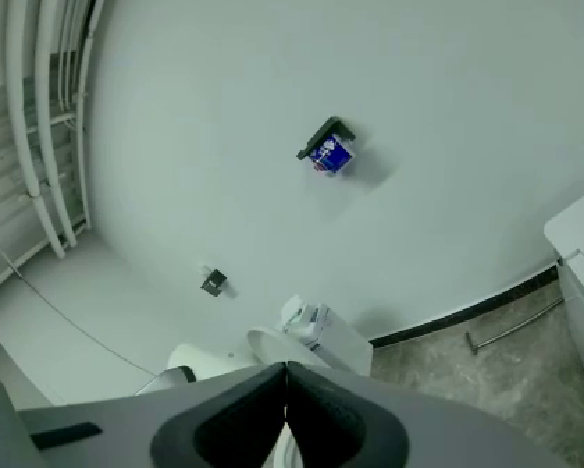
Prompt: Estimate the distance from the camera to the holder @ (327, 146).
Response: 0.606 m

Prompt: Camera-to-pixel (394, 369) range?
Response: 0.929 m

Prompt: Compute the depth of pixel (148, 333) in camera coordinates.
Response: 1.636 m

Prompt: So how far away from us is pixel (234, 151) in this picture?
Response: 0.843 m

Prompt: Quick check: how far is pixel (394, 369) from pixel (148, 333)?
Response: 2.082 m

